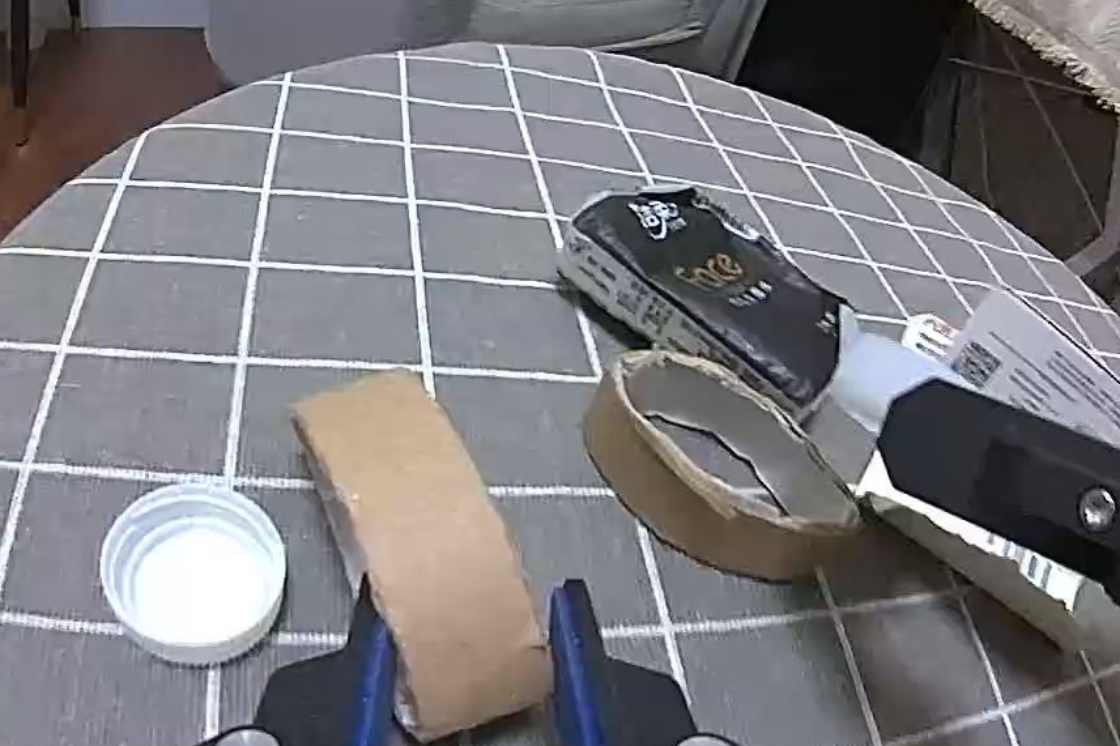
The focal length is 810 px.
**In terms of the image's left and right, which way does the white plastic lid at pixel column 192, row 572 go to reach the brown cardboard tape core at pixel column 428, row 546?
1: right
2: left**
1: right

**Would a 9.3mm gap between the fingers be wide enough for the brown cardboard tape core at pixel column 428, row 546?
1: Yes
2: No**
2: No

